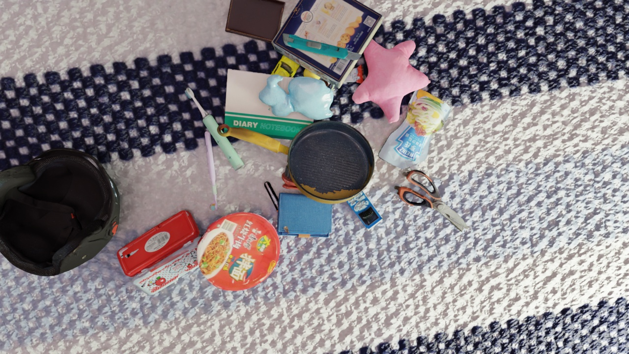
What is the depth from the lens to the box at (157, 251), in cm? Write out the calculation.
Edges: (124, 273), (198, 227)
Physical size across the view ~ 20.6 cm
Size in the image = sqrt((198 - 124)**2 + (273 - 227)**2) = 87 px
Focal length ~ 450 px
Distance from the camera = focal length * physical size / size in the image = 450 * 20.6 / 87 = 106.6 cm
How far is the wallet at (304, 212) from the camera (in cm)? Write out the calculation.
Edges: (277, 214), (331, 214)
Physical size across the view ~ 13.0 cm
Size in the image = 331 - 277 = 54 px
Distance from the camera = focal length * physical size / size in the image = 450 * 13.0 / 54 = 108.3 cm
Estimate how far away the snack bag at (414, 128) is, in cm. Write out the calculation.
Edges: (436, 97), (395, 166)
Physical size across the view ~ 19.4 cm
Size in the image = sqrt((436 - 395)**2 + (166 - 97)**2) = 80 px
Distance from the camera = focal length * physical size / size in the image = 450 * 19.4 / 80 = 109.1 cm
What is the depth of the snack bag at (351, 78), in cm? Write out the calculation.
Edges: (320, 79), (364, 65)
Physical size across the view ~ 11.0 cm
Size in the image = sqrt((364 - 320)**2 + (79 - 65)**2) = 46 px
Distance from the camera = focal length * physical size / size in the image = 450 * 11.0 / 46 = 107.6 cm
